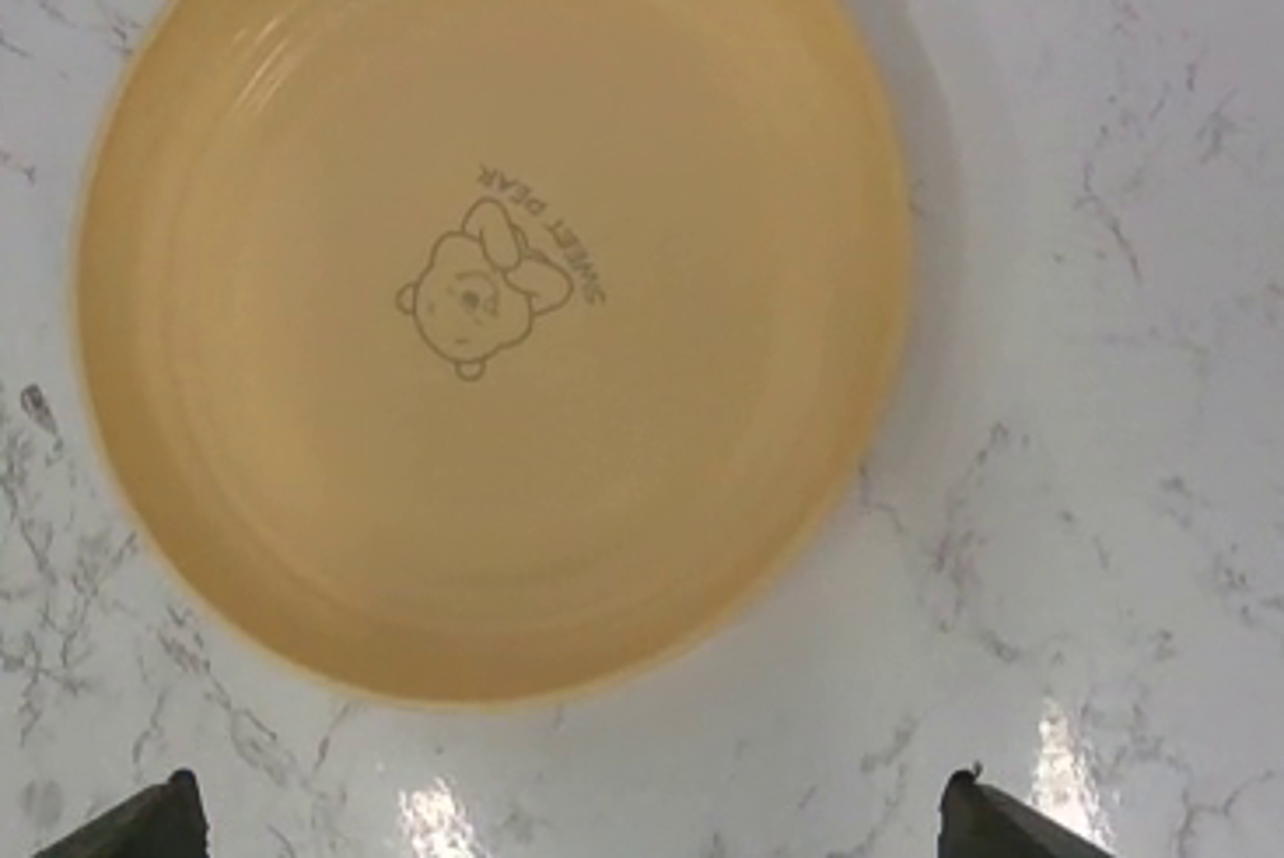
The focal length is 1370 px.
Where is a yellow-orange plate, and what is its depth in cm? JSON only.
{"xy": [495, 236], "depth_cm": 32.6}
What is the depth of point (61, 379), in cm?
36.3
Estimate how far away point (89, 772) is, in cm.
36.4
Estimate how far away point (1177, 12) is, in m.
0.29
